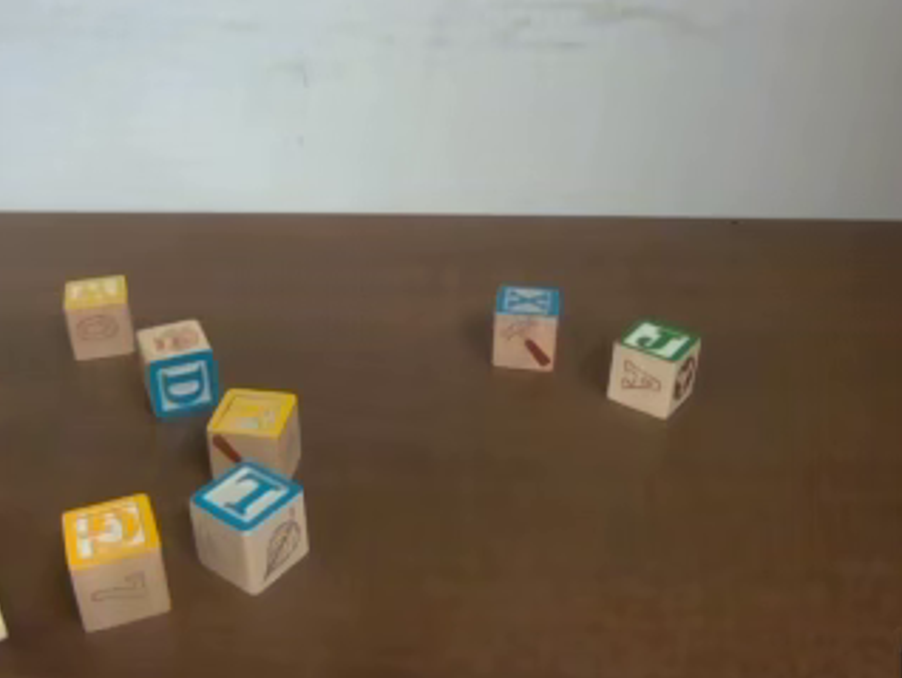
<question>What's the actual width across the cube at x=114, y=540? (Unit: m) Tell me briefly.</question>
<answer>The real-world width of the cube at x=114, y=540 is close to 0.030 m.</answer>
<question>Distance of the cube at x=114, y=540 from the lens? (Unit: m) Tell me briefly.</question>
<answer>From the viewpoint of this photo, the cube at x=114, y=540 is 0.314 m away.</answer>
